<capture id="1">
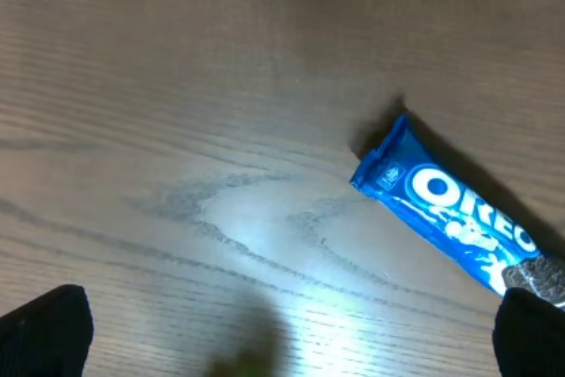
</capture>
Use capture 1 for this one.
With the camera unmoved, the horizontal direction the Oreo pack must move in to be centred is left.
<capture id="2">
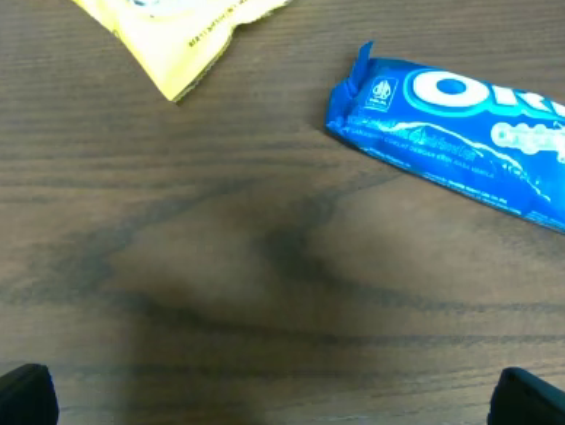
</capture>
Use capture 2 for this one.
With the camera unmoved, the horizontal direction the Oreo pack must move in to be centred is left.
